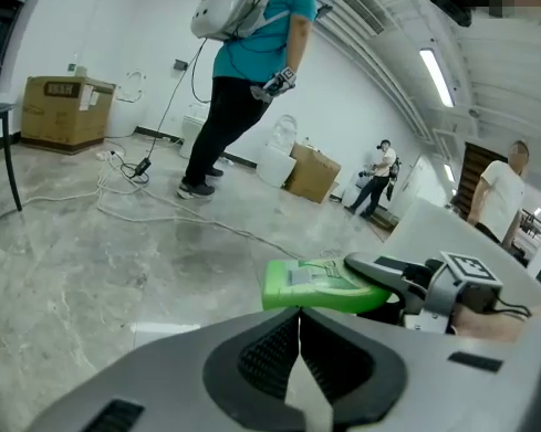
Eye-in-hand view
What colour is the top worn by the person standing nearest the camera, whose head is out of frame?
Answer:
The top is teal blue.
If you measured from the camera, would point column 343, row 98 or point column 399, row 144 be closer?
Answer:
point column 343, row 98
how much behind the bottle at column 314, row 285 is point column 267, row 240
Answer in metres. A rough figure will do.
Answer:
0.8 meters
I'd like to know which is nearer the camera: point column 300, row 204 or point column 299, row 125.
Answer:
point column 300, row 204
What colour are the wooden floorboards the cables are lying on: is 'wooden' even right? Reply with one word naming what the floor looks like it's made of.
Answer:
Tile
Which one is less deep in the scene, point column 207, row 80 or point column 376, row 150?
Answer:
point column 207, row 80
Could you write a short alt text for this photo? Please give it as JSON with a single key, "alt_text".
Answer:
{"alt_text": "Tilted wide-angle view of a white-walled room with people standing about, cardboard boxes by the wall, and a green object held by a gripper in the foreground."}
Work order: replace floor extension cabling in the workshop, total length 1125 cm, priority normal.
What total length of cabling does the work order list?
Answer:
1125 cm
